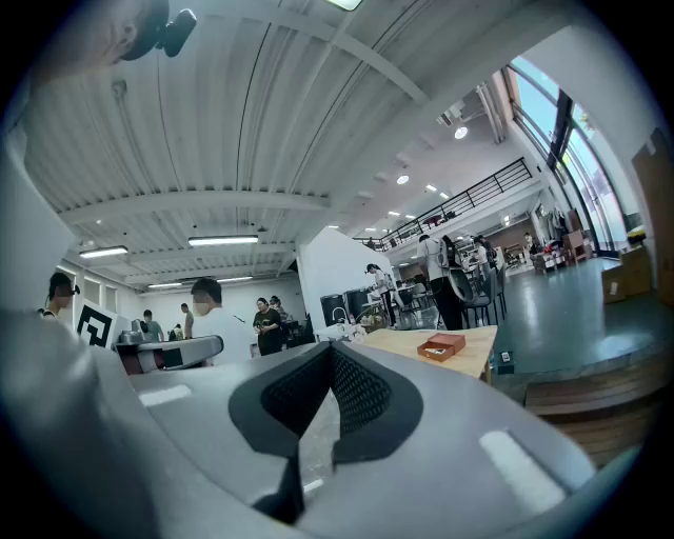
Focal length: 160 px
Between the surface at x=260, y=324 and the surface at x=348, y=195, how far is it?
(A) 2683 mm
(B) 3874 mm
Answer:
A
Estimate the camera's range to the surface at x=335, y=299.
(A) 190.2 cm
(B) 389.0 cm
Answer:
B
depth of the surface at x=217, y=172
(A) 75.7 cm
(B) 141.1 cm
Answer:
B
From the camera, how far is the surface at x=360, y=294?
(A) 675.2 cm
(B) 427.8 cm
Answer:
B
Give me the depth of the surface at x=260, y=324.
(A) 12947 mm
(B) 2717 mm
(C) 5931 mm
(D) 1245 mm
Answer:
B
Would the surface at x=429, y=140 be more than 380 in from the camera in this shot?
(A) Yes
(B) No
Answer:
B
